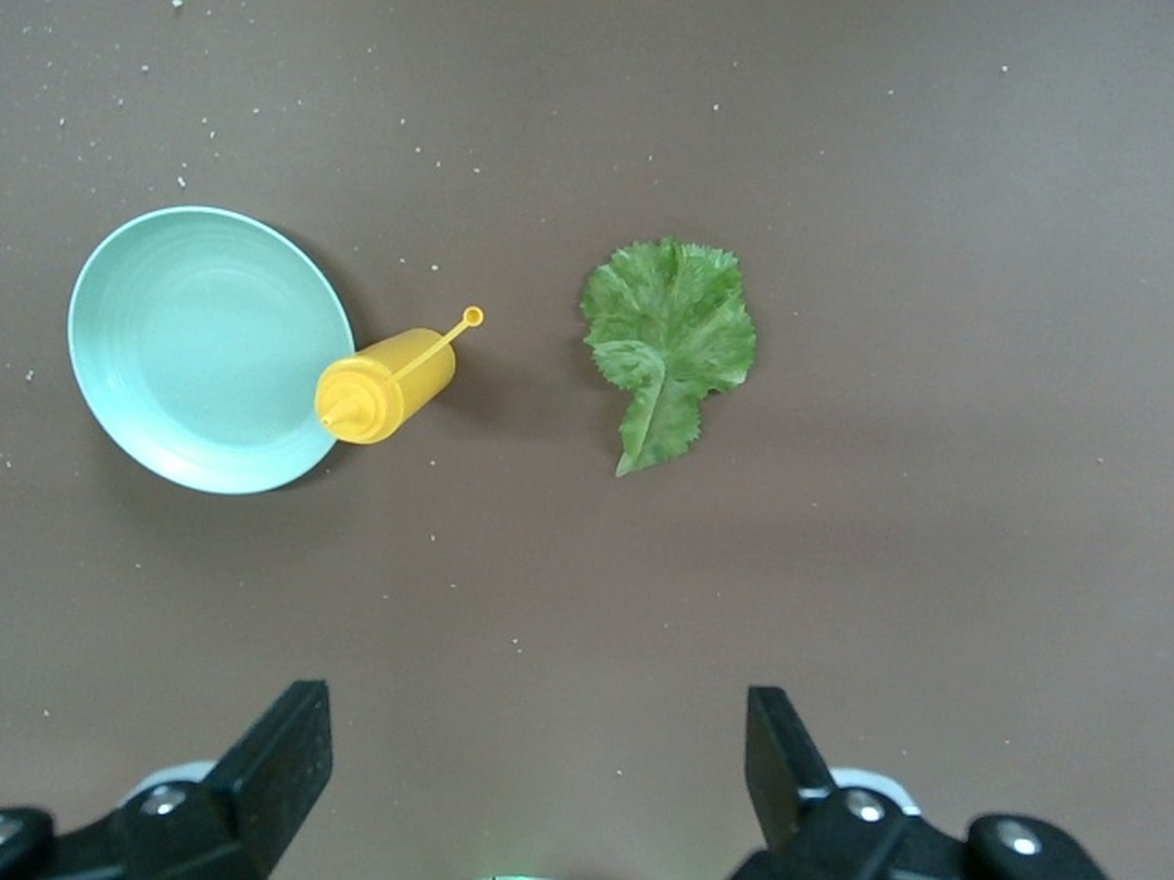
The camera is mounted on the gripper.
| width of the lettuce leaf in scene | 11.1 cm |
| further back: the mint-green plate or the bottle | The mint-green plate |
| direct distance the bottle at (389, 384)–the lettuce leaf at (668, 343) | 20.5 cm |
